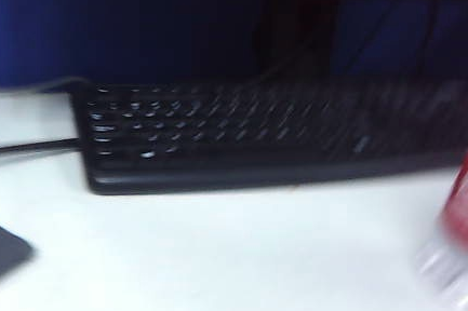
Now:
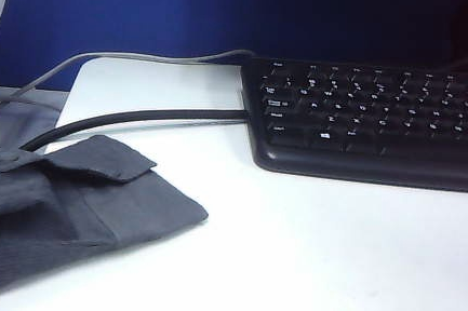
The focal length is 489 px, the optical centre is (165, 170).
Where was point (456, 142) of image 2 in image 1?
[262, 146]
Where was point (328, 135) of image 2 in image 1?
[151, 154]
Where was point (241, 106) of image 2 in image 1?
[73, 134]
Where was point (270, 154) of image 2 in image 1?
[100, 179]
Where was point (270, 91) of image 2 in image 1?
[96, 117]
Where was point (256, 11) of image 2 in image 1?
[81, 39]
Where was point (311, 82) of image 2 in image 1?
[134, 105]
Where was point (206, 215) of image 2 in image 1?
[35, 250]
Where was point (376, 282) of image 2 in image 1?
[198, 286]
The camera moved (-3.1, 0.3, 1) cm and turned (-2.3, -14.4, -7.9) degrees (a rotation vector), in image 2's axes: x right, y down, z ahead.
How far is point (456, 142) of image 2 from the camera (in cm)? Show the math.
Same point in image 1: (262, 146)
Lens distortion: small
Corrected for the turn = (262, 146) rotated by (2.3, 14.4, 7.9) degrees = (404, 147)
Shift in x = 404 − 456 = -52 px
Pixels from centre = 404 − 165 = 239 px
Depth = (focal length × move right − pixels from centre × move ahead) / shift = (489 × (-3.1) − 239 × 1) / (-52) = (-1515.9 − 239) / (-52) = -1754.9 / (-52) = 33.7 cm
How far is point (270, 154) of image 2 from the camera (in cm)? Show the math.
Same point in image 1: (100, 179)
Lens distortion: small
Corrected for the turn = (100, 179) rotated by (2.3, 14.4, 7.9) degrees = (224, 159)
Shift in x = 224 − 270 = -46 px
Pixels from centre = 224 − 165 = 59 px
Depth = (focal length × move right − pixels from centre × move ahead) / shift = (489 × (-3.1) − 59 × 1) / (-46) = (-1515.9 − 59) / (-46) = -1574.9 / (-46) = 34.2 cm
